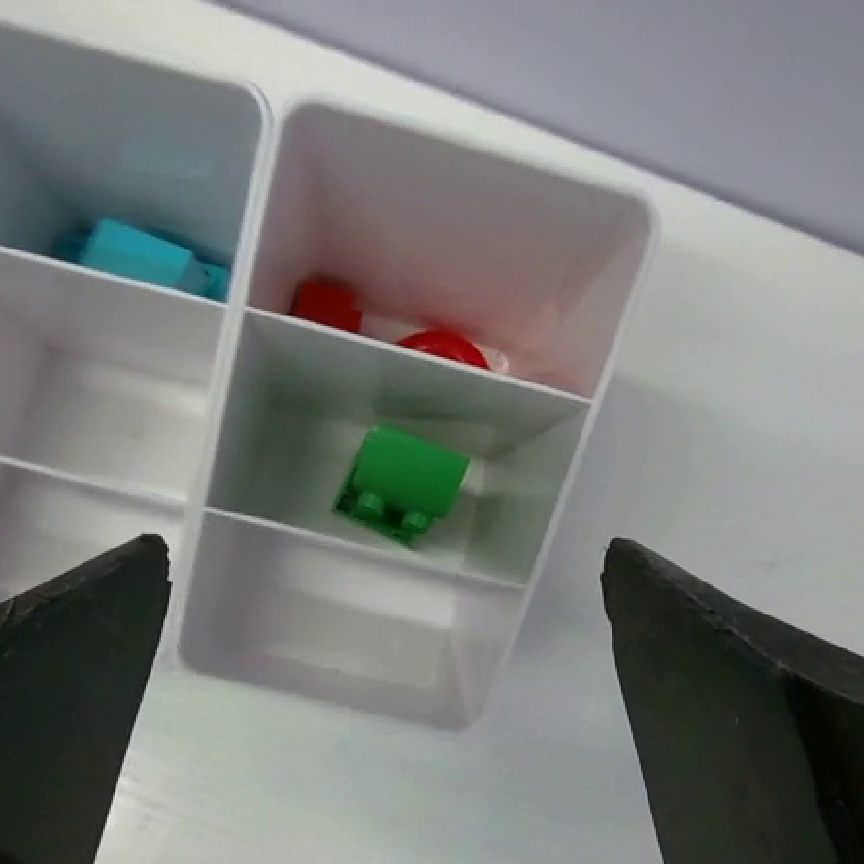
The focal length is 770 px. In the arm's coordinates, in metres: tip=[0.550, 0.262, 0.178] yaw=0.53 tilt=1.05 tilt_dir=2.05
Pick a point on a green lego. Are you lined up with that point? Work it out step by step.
Green lego: at (404, 480)
Where the gripper would land if it went straight down: (369, 577)
Gap right in the picture ≈ 0.009 m
Gap up in the picture ≈ 0.028 m
Picture right, in the arm's axes = (cos(yaw), sin(yaw)) = (cos(0.53), sin(0.53)) = (0.863, 0.506)
Picture up, in the arm's axes = (-sin(yaw), cos(yaw)) = (-0.506, 0.863)
Move = gap right × picture right + gap up × picture up = 0.009 × (0.863, 0.506) + 0.028 × (-0.506, 0.863) = (-0.006, 0.029) m
Goal = tip + move = (0.550, 0.262) + (-0.006, 0.029) = (0.544, 0.291) m
Distance to move = √((-0.006)² + 0.029²) = 0.030 m
Lined up (within 0.02 m)? 0.030 ≥ 0.02, so no
